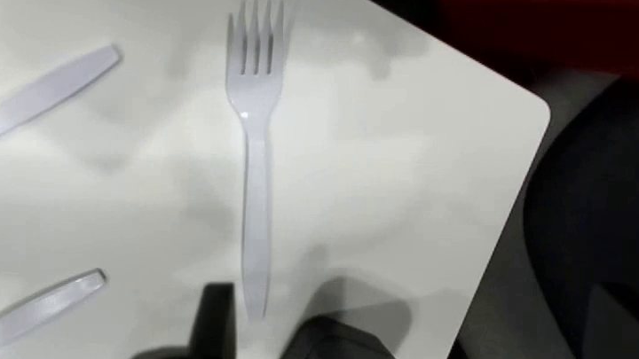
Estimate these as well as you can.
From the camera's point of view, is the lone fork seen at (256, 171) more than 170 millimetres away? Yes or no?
Yes
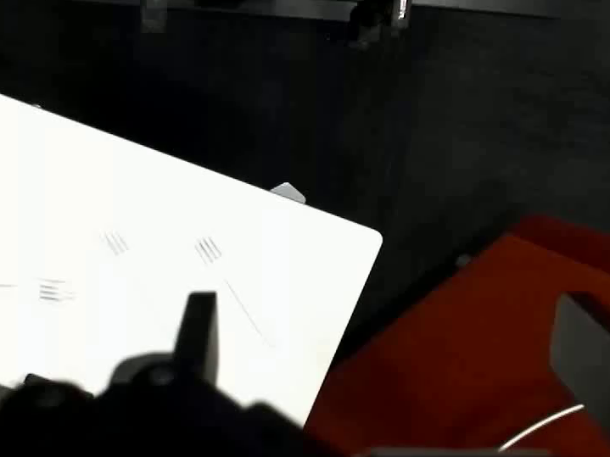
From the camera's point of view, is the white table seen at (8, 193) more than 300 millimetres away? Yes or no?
Yes
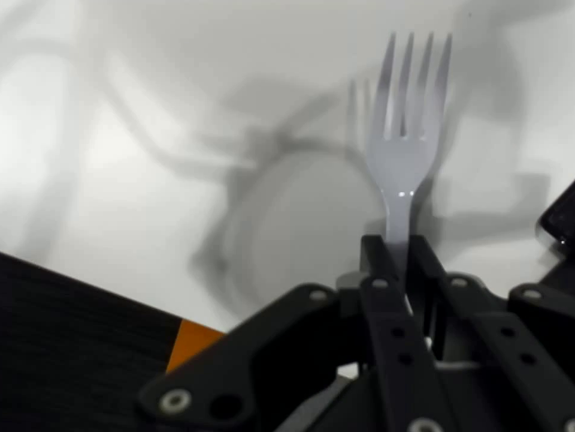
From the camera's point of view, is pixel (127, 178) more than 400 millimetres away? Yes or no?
No
